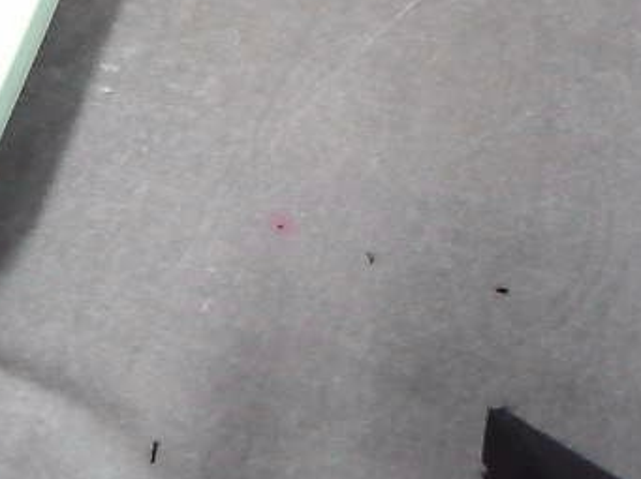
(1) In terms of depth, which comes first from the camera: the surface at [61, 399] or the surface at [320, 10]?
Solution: The surface at [61, 399].
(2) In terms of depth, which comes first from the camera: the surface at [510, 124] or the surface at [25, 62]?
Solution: The surface at [25, 62].
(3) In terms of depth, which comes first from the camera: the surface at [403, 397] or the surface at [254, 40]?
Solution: The surface at [403, 397].
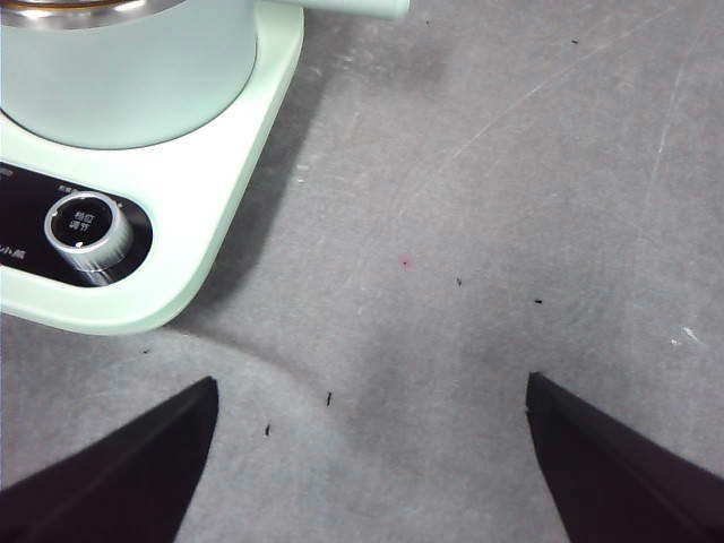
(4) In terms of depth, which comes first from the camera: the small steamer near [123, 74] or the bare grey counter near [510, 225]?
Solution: The small steamer.
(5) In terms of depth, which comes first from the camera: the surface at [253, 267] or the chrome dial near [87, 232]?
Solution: The chrome dial near [87, 232].
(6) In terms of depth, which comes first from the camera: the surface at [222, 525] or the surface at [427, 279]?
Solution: The surface at [222, 525].
